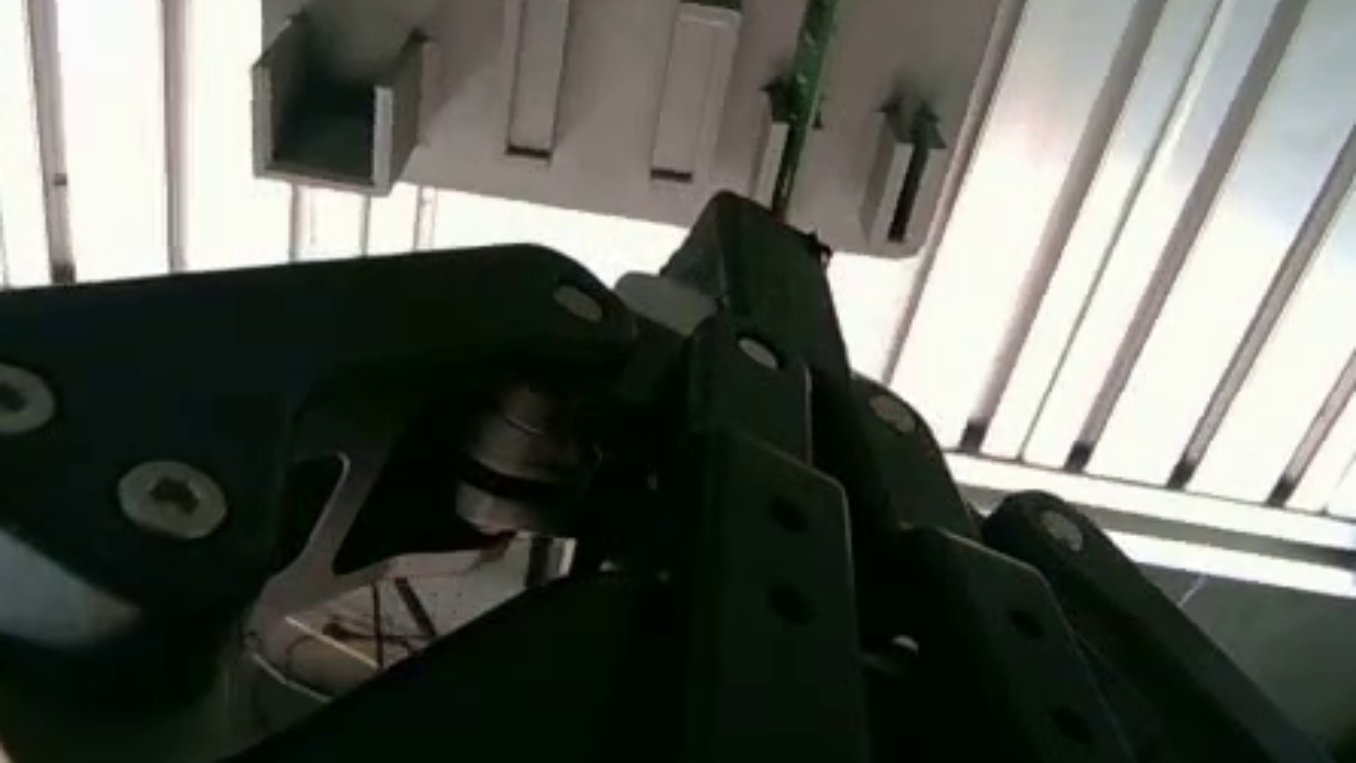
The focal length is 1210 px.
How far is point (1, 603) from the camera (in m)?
0.07
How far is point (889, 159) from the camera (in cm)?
34.5
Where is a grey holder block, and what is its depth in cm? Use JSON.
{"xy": [326, 129], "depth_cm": 34.4}
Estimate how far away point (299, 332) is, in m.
0.09
